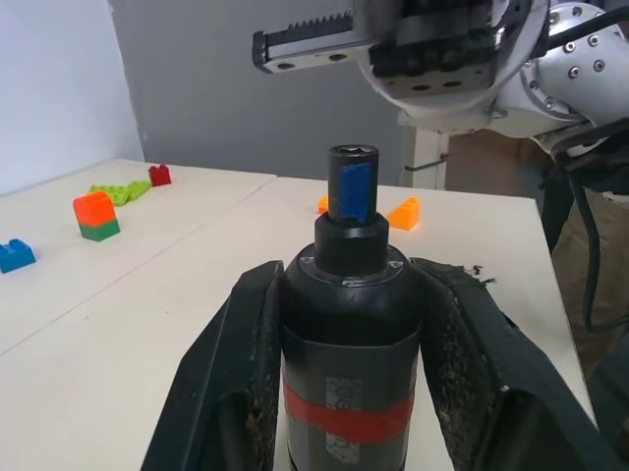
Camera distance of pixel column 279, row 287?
8.7 centimeters.
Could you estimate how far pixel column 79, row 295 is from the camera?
35.6 centimeters.
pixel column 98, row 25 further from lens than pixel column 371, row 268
Yes.
